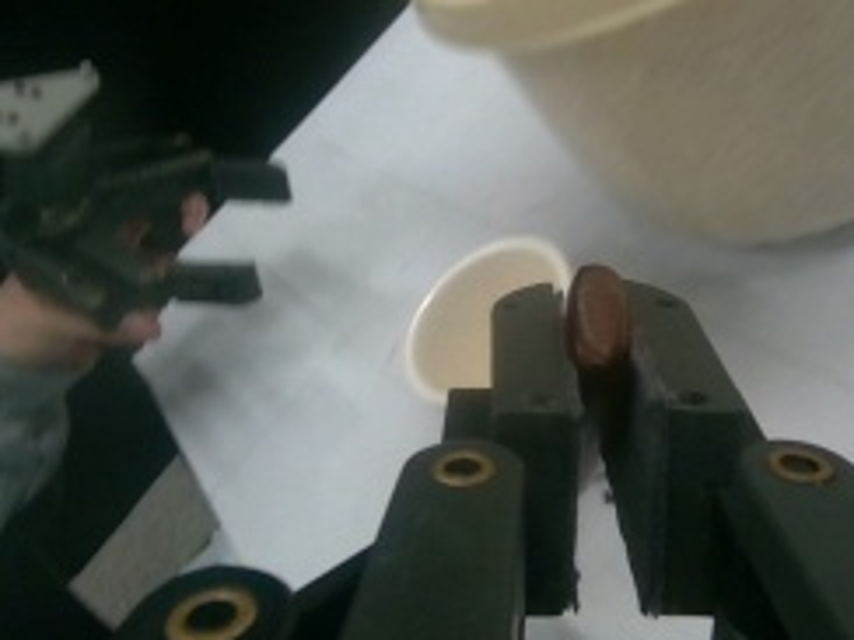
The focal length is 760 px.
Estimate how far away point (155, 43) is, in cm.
110.3
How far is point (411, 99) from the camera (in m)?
0.521
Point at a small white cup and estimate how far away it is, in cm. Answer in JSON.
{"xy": [519, 260], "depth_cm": 25.8}
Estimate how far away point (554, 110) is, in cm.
25.1
